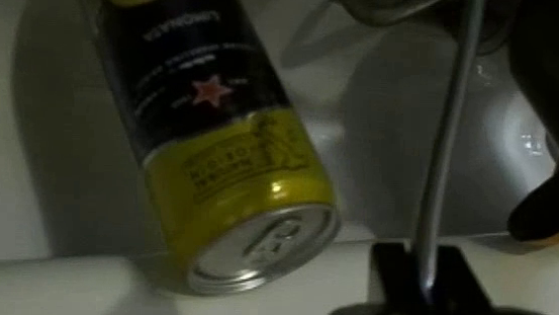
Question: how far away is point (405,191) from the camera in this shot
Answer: Depth: 465 mm.

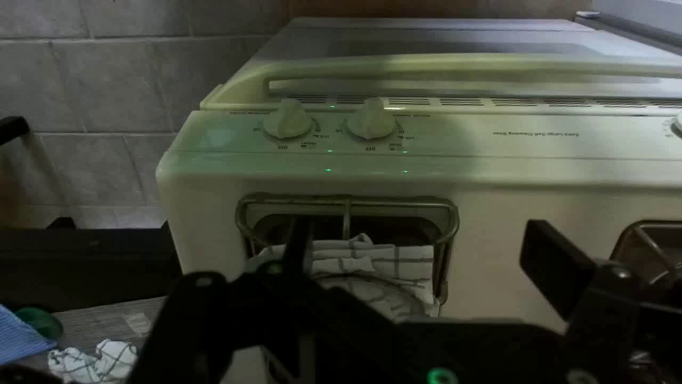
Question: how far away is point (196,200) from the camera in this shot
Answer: Depth: 388 mm.

